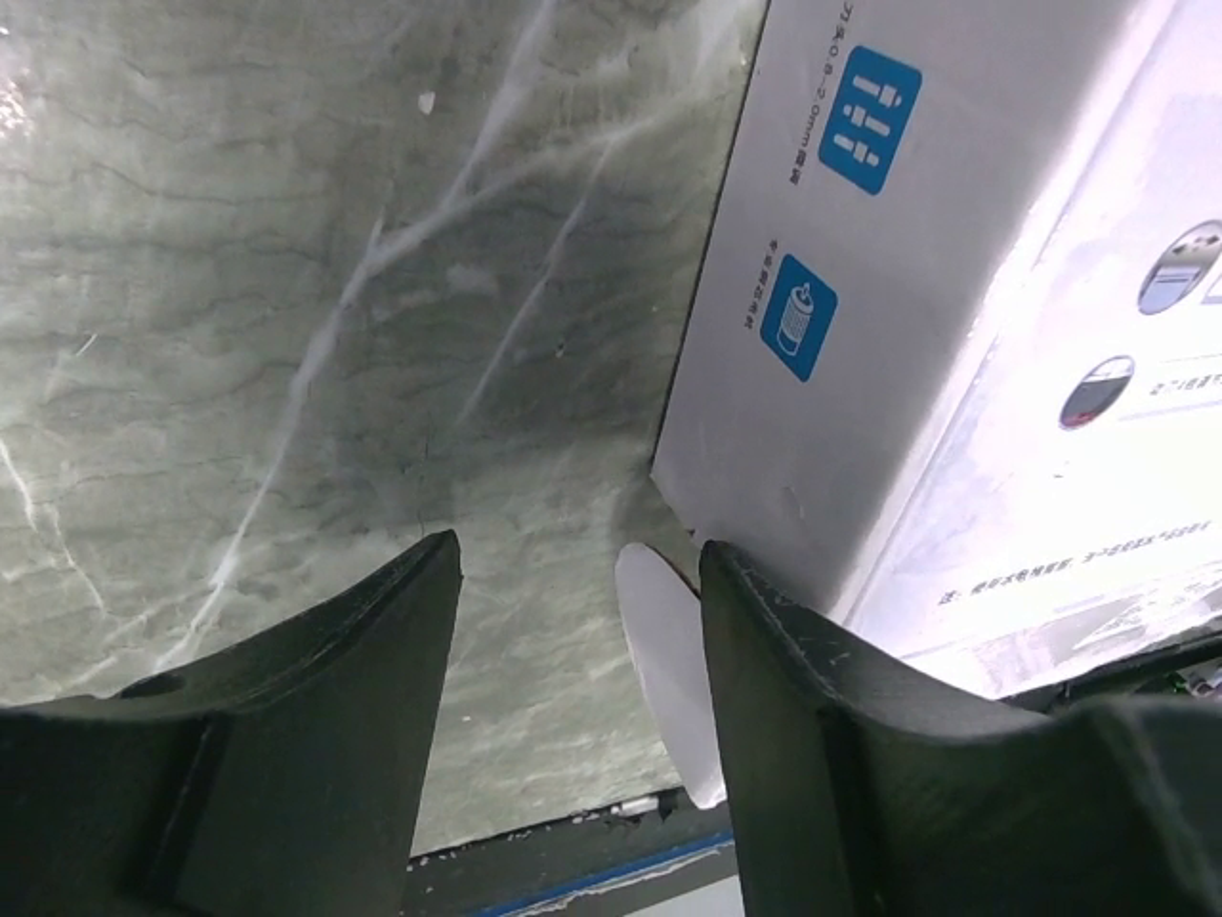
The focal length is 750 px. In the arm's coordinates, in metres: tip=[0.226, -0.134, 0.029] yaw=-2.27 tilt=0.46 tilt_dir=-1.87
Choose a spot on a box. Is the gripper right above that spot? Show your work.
Box: pixel (944, 411)
Spot straight below the gripper: (540, 482)
Error right in the picture ≈ 0.038 m
Error up in the picture ≈ 0.051 m
Picture right, in the arm's axes = (cos(yaw), sin(yaw)) = (cos(-2.27), sin(-2.27)) = (-0.644, -0.765)
Picture up, in the arm's axes = (-sin(yaw), cos(yaw)) = (0.765, -0.644)
Move = error right · picture right + error up · picture up = 0.038 · (-0.644, -0.765) + 0.051 · (0.765, -0.644) = (0.015, -0.062) m
Target = tip + move = (0.226, -0.134) + (0.015, -0.062) = (0.241, -0.196) m
Length of the move = √(0.015² + (-0.062)²) = 0.064 m
Lined up (within 0.02 m)? 0.064 ≥ 0.02, so no
